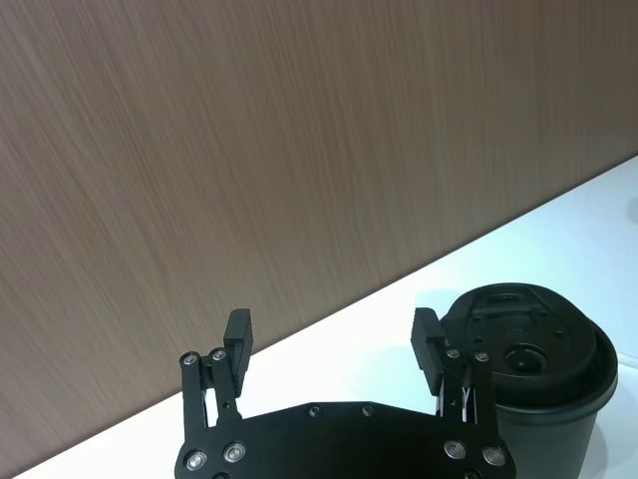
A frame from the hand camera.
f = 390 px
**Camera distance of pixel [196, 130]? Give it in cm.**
I'd estimate 32.8 centimetres.

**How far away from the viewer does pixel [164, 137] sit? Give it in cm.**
Close to 31.9 centimetres.

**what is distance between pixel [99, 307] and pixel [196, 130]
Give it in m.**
It comes to 0.175 metres.

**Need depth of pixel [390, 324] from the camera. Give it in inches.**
Close to 15.8 inches.

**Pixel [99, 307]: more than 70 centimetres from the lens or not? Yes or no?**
no

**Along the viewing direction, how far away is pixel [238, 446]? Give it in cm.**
Looks like 11.2 centimetres.

